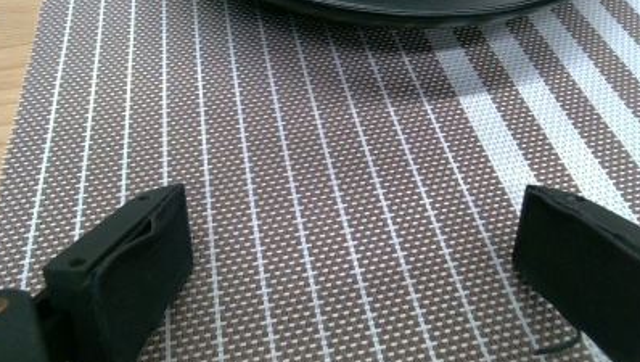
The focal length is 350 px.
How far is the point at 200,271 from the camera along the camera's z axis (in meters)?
0.096

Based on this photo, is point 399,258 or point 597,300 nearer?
point 597,300

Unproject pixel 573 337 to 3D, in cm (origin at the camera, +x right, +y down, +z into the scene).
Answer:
(6.4, 4.0, 8.8)

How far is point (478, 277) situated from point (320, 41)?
0.331 feet

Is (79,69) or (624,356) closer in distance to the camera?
(624,356)

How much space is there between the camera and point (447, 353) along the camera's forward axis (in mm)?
86

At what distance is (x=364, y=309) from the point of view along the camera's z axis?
3.58 inches

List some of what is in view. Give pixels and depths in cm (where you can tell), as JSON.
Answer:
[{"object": "placemat", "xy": [319, 172], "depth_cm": 10.9}, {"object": "plate", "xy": [407, 4]}]

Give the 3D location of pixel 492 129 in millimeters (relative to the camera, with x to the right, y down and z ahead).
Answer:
(58, -17, 117)

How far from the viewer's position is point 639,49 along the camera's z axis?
13.4cm

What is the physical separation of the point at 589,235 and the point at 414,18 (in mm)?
74

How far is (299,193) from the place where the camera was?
0.106 metres

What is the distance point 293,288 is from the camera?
0.094 metres

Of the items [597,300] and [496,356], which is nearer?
[597,300]

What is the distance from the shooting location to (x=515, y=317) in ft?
0.294

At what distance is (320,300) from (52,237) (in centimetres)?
8.0

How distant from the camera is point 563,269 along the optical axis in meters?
0.072

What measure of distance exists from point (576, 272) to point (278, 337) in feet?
0.223
